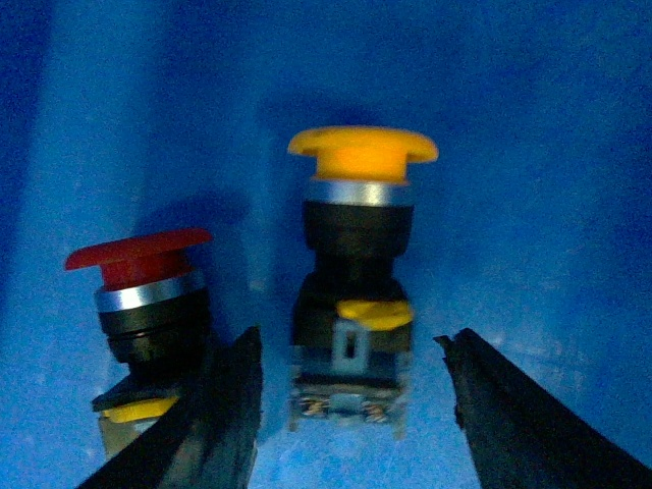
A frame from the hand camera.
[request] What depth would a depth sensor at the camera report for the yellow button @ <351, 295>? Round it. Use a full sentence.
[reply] Looking through the camera, the yellow button @ <351, 295> is about 0.11 meters away.
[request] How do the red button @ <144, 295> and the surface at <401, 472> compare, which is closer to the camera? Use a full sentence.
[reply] Of the surface at <401, 472> and the red button @ <144, 295>, the one nearer the lens is the red button @ <144, 295>.
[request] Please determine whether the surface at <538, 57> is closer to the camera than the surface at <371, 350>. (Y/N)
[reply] N
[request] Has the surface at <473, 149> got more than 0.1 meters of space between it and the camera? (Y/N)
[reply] Y
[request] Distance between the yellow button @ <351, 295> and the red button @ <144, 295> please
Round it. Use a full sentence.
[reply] Measured in 3D, the distance from the yellow button @ <351, 295> to the red button @ <144, 295> is 0.06 meters.
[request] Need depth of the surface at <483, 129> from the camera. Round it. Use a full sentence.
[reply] Judging by eye, the surface at <483, 129> is 0.13 meters from the camera.
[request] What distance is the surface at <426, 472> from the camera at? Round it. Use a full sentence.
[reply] From the viewpoint of this photo, the surface at <426, 472> is 0.14 meters away.
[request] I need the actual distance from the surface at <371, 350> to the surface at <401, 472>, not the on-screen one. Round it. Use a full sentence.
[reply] The straight-line distance between the surface at <371, 350> and the surface at <401, 472> is 0.06 meters.
